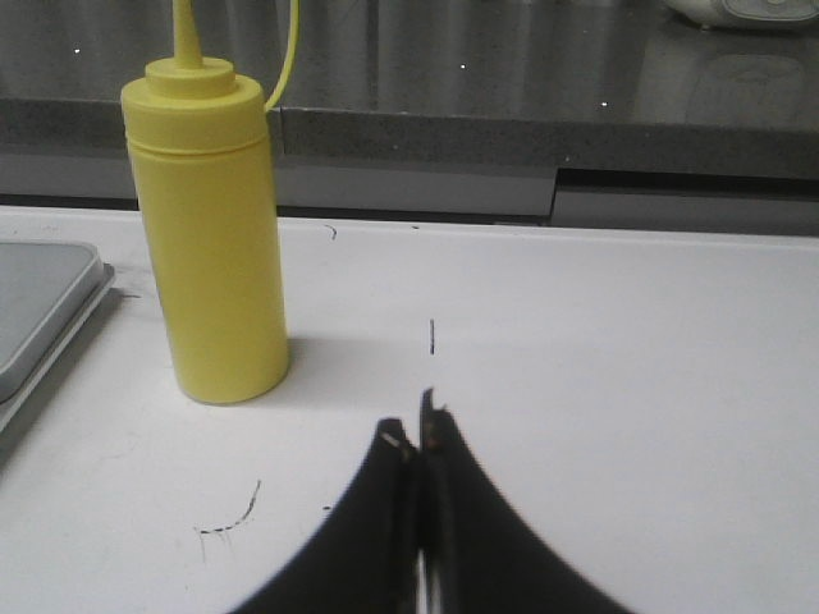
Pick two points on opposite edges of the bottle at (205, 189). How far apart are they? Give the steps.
Physical size ≈ 17.5 cm
Edges: (200, 401), (209, 57)
Size in pixels = √((209 - 200)² + (401 - 57)²) = 344 px
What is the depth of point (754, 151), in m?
0.494
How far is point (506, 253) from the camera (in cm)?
50.3
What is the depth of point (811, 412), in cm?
35.5
